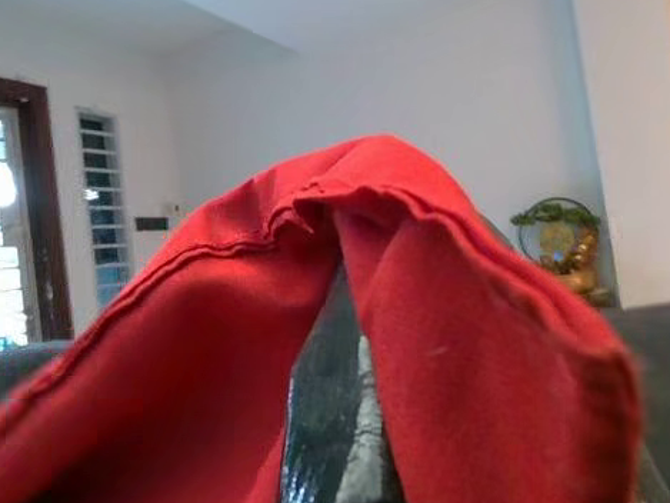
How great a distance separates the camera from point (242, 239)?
0.299ft

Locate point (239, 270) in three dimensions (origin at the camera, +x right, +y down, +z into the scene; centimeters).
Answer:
(-1.5, 0.3, 8.9)

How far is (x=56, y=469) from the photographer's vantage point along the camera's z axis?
8.7cm

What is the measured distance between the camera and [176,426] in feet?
0.30

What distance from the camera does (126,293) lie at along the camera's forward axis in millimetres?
87

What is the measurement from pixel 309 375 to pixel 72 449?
0.04 metres

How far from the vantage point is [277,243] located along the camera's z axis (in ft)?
0.29

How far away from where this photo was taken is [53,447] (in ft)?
0.28

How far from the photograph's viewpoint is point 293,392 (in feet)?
0.21

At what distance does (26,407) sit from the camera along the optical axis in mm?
84

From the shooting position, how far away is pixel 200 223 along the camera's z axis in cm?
9.4

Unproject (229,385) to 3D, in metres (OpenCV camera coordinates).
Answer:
(-0.016, 0.021, 0.090)

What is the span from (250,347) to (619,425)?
51 millimetres

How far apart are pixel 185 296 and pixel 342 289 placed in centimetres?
2.7

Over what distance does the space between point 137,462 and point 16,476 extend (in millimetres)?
17

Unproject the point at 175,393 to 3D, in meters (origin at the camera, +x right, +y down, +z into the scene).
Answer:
(-0.025, 0.022, 0.090)
